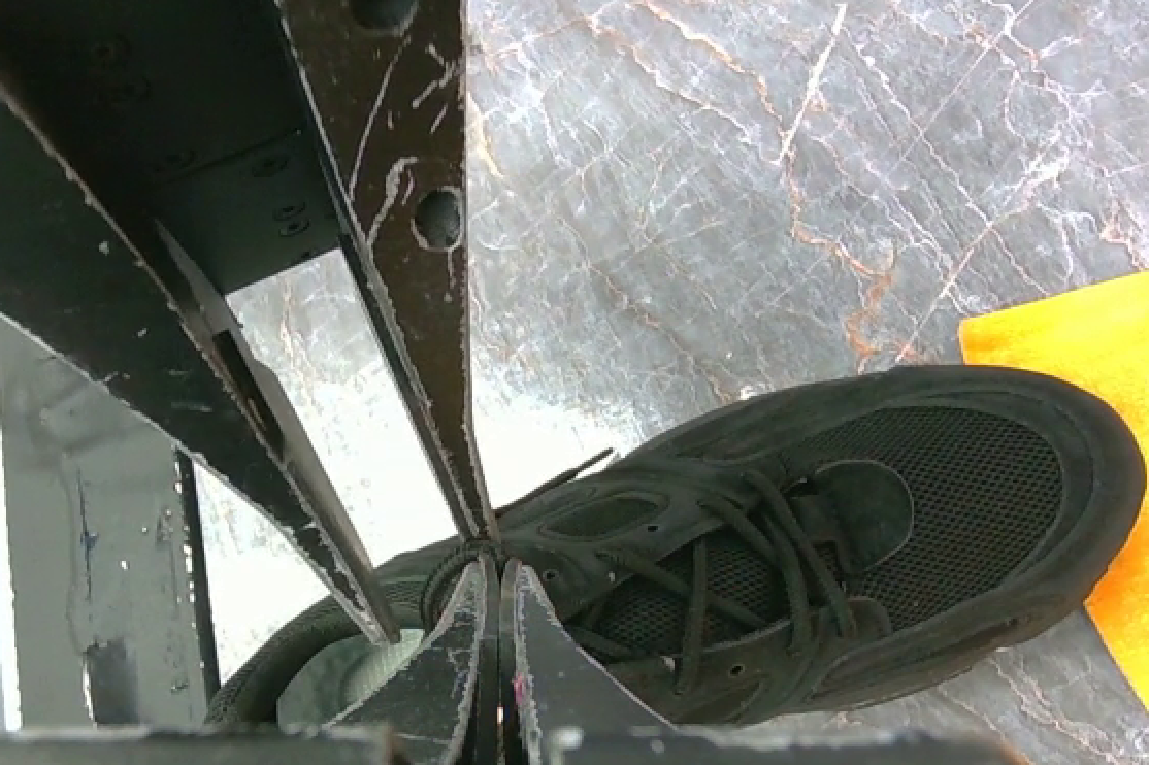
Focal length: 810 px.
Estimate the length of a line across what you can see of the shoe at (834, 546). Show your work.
True span ~ 9.4 cm
Edges: (790, 390), (878, 700)
Apparent span = sqrt((878 - 790)**2 + (700 - 390)**2) = 322 px
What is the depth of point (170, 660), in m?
0.374
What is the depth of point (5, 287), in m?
0.094
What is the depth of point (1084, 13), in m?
0.274
